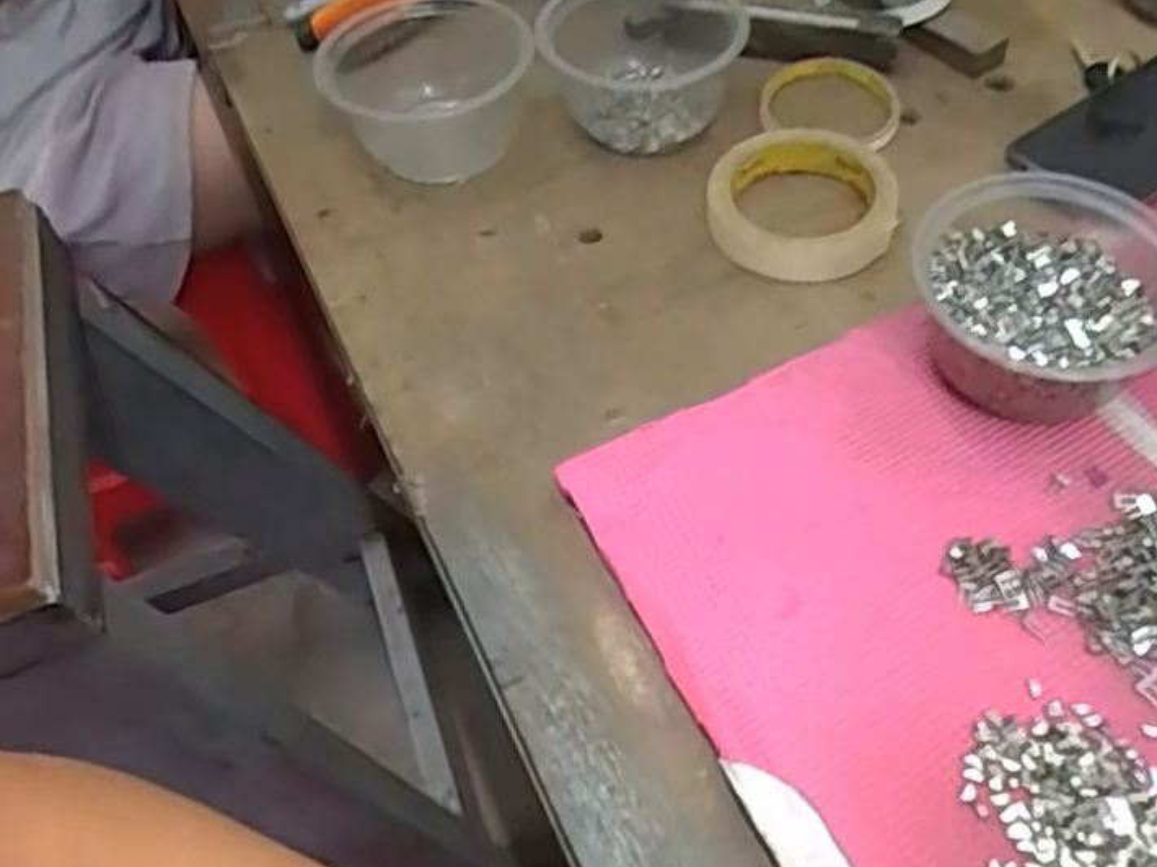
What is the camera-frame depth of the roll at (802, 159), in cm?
53.5
